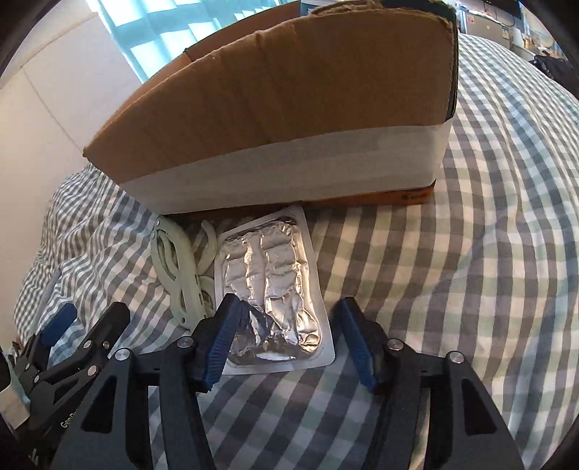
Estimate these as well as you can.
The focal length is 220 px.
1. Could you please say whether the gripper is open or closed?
The gripper is open.
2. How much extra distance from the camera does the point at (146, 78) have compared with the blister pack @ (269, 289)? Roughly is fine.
~0.42 m.
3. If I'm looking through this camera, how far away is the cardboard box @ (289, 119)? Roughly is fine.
~0.07 m.
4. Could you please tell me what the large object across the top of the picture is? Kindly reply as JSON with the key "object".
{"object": "cardboard box"}
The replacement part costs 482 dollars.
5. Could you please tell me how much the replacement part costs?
482 dollars
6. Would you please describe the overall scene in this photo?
A black robotic gripper reaches over a bed or similar soft surface covered with striped, checked fabric. In front of it lie a silver foil-backed pack and a pale, looped cord-like item, with a brown and white cardboard container just beyond them.
